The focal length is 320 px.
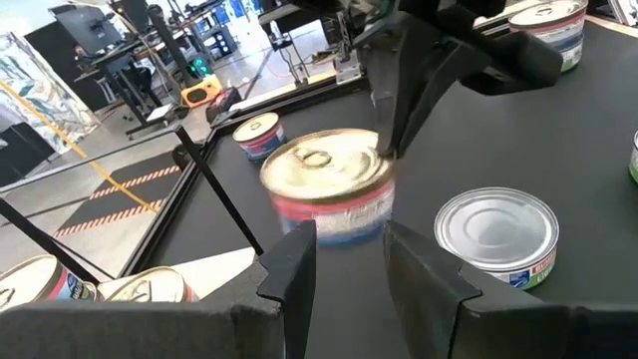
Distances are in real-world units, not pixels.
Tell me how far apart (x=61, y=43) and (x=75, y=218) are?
2.34 m

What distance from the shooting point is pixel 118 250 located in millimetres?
2154

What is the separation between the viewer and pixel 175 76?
164.85 inches

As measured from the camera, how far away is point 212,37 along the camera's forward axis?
450.7 cm

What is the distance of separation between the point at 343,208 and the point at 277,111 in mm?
537

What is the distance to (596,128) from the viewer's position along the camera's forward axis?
1.095 feet

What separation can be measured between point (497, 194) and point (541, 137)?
0.459 ft

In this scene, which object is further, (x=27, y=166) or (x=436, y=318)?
(x=27, y=166)

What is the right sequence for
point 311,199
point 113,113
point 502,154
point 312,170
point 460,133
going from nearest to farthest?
point 311,199 < point 312,170 < point 502,154 < point 460,133 < point 113,113

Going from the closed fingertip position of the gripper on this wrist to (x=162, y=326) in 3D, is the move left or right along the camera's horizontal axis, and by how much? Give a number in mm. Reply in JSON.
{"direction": "left", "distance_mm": 28}

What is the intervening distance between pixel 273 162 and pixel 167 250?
30.2 centimetres

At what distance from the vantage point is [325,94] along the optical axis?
0.66 m

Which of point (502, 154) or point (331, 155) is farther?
point (502, 154)

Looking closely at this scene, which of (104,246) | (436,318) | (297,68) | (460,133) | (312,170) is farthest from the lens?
(104,246)

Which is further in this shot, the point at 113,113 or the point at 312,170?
the point at 113,113

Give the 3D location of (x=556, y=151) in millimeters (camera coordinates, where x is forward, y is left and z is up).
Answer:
(329, -242, 33)

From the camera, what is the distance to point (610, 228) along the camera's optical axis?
0.25 meters

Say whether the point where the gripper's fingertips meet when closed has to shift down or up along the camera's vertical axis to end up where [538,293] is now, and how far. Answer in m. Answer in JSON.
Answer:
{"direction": "down", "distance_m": 0.061}

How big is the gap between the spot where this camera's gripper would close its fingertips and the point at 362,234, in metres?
0.09

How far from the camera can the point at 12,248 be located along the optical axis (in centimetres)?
283.7

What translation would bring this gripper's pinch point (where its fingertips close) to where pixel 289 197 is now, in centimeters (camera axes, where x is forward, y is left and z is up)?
(7.9, 2.9, 1.0)

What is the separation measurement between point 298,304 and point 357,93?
59.8 centimetres

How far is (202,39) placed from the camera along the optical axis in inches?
171.57

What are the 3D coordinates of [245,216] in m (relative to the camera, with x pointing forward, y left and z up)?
(0.440, 0.103, -0.047)

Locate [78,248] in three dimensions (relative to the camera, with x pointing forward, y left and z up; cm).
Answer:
(239.0, 182.1, -49.5)

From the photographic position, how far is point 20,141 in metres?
4.48

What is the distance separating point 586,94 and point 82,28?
4292 millimetres
